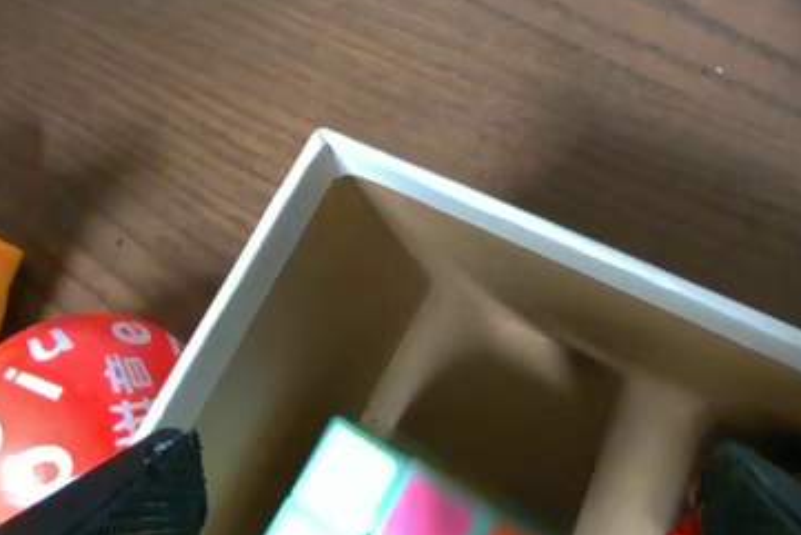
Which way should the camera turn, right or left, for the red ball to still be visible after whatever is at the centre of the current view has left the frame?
left
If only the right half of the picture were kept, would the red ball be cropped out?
yes
